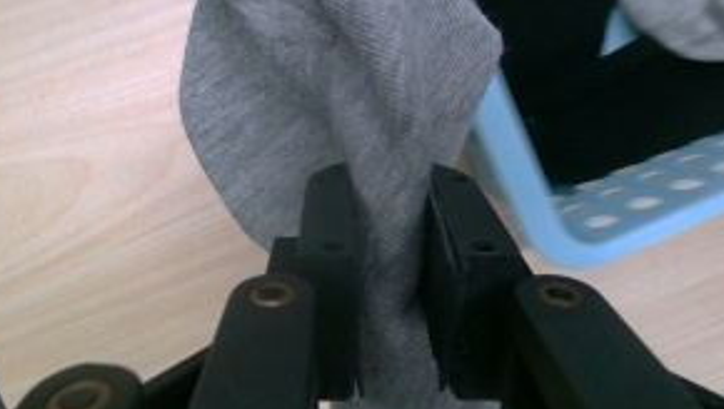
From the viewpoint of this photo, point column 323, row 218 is 8.5 centimeters away.
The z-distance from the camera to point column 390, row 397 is 9.9 centimeters.
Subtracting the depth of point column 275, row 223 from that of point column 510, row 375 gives -4.3 centimeters.
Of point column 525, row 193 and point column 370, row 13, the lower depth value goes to point column 370, row 13.
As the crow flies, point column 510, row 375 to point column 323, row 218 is 3.5 centimeters.
